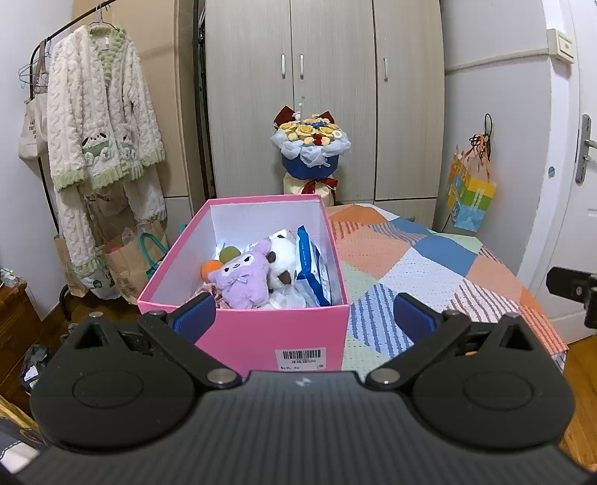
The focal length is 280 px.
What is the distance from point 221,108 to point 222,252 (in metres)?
0.811

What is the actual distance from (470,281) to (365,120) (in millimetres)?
879

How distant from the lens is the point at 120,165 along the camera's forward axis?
34.83 inches

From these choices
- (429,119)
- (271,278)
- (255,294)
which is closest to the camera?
(255,294)

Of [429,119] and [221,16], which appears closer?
[221,16]

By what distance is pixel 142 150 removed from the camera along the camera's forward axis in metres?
1.013

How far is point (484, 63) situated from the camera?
756mm

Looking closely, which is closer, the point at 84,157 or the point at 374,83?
the point at 84,157

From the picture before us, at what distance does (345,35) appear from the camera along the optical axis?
939mm

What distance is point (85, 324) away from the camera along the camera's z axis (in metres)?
0.071

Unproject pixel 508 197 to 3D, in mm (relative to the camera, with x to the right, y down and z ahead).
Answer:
(702, -111, 750)

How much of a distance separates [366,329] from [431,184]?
1.118m

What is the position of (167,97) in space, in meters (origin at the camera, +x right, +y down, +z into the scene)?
(-0.622, -0.616, 1.072)

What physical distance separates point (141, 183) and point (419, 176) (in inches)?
51.58

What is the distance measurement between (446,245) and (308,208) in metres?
0.310

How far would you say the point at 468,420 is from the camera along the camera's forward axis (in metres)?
0.040

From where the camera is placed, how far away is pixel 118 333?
7.6cm

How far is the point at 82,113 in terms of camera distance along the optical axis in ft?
2.212

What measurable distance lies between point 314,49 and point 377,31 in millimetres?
296

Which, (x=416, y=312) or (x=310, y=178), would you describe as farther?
(x=310, y=178)

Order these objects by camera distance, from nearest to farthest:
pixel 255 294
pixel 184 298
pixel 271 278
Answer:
pixel 255 294, pixel 184 298, pixel 271 278

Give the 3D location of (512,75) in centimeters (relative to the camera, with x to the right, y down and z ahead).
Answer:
(70.3, -51.7, 61.7)

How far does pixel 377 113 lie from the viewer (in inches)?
43.09
